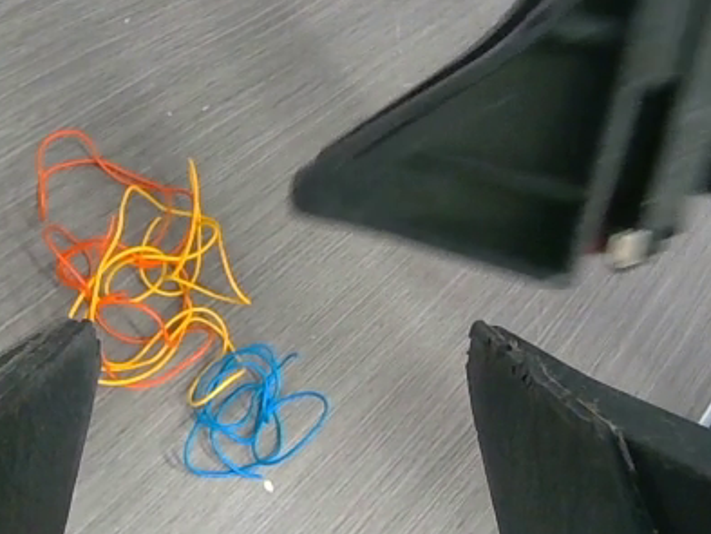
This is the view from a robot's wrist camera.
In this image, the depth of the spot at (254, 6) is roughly 0.422 meters.
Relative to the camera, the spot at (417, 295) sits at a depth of 0.434 meters.
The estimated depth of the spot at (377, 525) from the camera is 0.386 meters.
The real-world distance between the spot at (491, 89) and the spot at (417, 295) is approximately 0.258 meters.
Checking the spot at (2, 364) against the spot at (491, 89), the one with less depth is the spot at (2, 364).
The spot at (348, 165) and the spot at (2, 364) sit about 0.114 meters from each other.
